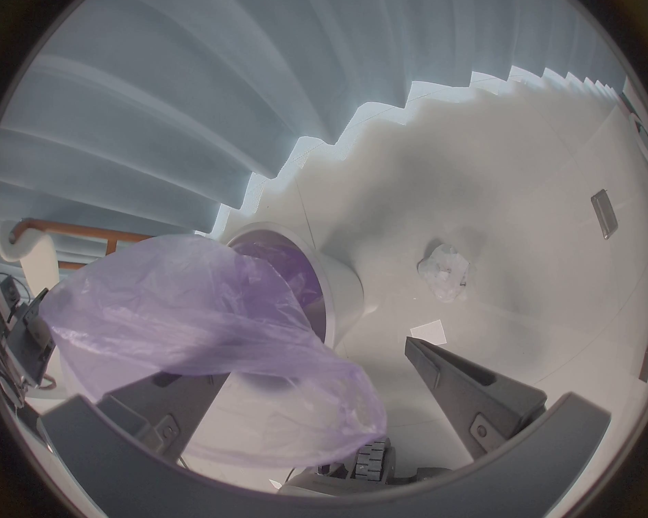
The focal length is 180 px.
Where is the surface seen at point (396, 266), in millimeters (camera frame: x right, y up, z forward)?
(155, -17, 360)

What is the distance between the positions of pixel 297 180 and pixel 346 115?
0.765ft

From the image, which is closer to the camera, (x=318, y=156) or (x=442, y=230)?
(x=442, y=230)

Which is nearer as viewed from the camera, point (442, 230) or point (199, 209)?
point (442, 230)

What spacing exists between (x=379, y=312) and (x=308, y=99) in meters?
0.469

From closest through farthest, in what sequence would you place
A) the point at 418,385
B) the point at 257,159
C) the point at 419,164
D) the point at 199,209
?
the point at 418,385
the point at 419,164
the point at 257,159
the point at 199,209

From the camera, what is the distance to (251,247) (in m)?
0.252

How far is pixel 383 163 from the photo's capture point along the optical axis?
396 millimetres

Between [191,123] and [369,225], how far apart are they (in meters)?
0.449

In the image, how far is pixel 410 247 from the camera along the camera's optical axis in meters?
0.351

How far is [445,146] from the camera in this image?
328 millimetres

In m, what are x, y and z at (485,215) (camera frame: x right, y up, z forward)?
(0.338, 0.091, 0.285)

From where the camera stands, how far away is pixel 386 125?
0.401 metres

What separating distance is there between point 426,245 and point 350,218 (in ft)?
0.603

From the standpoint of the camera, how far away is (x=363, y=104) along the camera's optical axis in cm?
43.4

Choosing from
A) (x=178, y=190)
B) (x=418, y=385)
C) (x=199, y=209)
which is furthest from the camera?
(x=199, y=209)

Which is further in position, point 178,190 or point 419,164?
point 178,190

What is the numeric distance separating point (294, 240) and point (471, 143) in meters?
0.477

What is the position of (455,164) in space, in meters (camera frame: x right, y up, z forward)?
(0.303, 0.218, 0.317)

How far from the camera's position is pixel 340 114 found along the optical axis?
36.8cm

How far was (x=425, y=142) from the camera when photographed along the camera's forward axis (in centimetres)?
35.2

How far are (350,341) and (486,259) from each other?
344mm

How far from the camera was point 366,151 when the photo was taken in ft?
1.376
